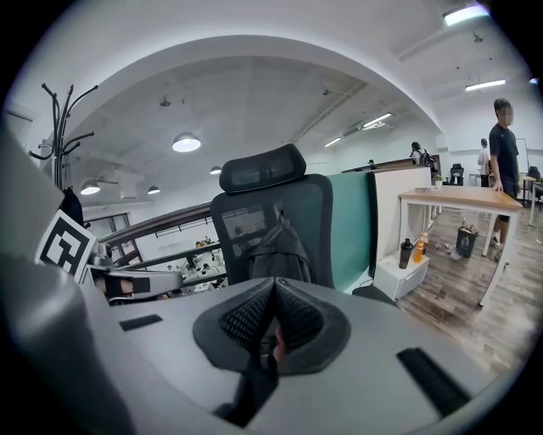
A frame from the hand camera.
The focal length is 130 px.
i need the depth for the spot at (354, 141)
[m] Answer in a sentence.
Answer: The spot at (354, 141) appears at a camera distance of 4.87 m.
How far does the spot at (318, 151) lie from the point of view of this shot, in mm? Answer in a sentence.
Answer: The camera sees the spot at (318, 151) at a depth of 5871 mm.
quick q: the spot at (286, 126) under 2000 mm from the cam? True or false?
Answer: false
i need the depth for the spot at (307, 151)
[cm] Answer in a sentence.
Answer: The distance between the lens and the spot at (307, 151) is 569 cm.
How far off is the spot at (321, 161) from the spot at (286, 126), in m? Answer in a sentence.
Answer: The distance separating the spot at (286, 126) and the spot at (321, 161) is roughly 2.78 m.
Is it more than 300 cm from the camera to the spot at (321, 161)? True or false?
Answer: true
